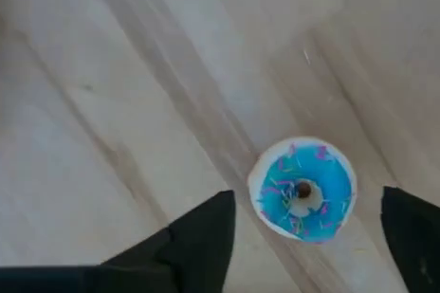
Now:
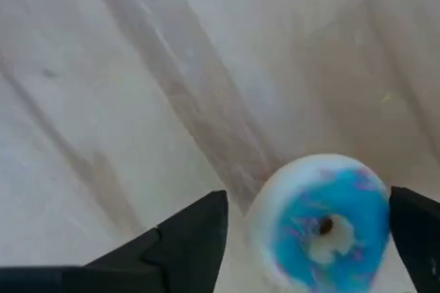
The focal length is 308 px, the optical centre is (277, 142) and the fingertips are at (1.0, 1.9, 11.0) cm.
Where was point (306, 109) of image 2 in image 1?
[274, 109]
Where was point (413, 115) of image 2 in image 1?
[353, 111]
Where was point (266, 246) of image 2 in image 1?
[257, 201]
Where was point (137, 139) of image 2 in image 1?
[151, 135]
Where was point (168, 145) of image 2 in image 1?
[174, 138]
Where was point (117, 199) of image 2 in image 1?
[136, 180]
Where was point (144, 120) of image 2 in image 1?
[156, 120]
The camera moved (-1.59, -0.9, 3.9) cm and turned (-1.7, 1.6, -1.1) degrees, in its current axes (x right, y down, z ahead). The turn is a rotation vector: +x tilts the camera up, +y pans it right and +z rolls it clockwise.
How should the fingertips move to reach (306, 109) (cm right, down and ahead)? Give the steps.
Same point in image 1: (274, 109)
Lens distortion: small
Corrected for the turn = (274, 109) rotated by (1.7, -1.6, 1.1) degrees = (266, 100)
Parallax in x = 266 − 306 = -40 px
Pixels from centre = 266 − 277 = -11 px
Depth = (focal length × move right − pixels from centre × move ahead) / parallax = (308 × (-1.59) − (-11) × 3.9) / (-40) = (-489.72 − (-42.9)) / (-40) = -446.82 / (-40) = 11.2 cm
Right of the camera = (x − centre x) × depth / focal length = (306 − 277) × 11.2 / 308 = 1.1 cm
Down from the camera = (y − centre y) × depth / focal length = (109 − 142) × 11.2 / 308 = -1.2 cm
From the fingertips = (right, down, depth) − fingertips = (1.1, -1.2, 11.2) − (1.0, 1.9, 11.0) = (0.1, -3.1, 0.2) cm
If I closed now, would that point be between the fingertips? no
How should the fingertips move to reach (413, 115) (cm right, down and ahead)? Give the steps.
Same point in image 1: (353, 111)
Lens distortion: small
Corrected for the turn = (353, 111) rotated by (1.7, -1.6, 1.1) degrees = (345, 103)
Parallax in x = 345 − 413 = -68 px
Pixels from centre = 345 − 277 = 68 px
Depth = (focal length × move right − pixels from centre × move ahead) / parallax = (308 × (-1.59) − 68 × 3.9) / (-68) = (-489.72 − 265.2) / (-68) = -754.92 / (-68) = 11.1 cm
Right of the camera = (x − centre x) × depth / focal length = (413 − 277) × 11.1 / 308 = 4.9 cm
Down from the camera = (y − centre y) × depth / focal length = (115 − 142) × 11.1 / 308 = -1.0 cm
From the fingertips = (right, down, depth) − fingertips = (4.9, -1.0, 11.1) − (1.0, 1.9, 11.0) = (3.9, -2.9, 0.1) cm
If I closed now, would that point be between the fingertips? no
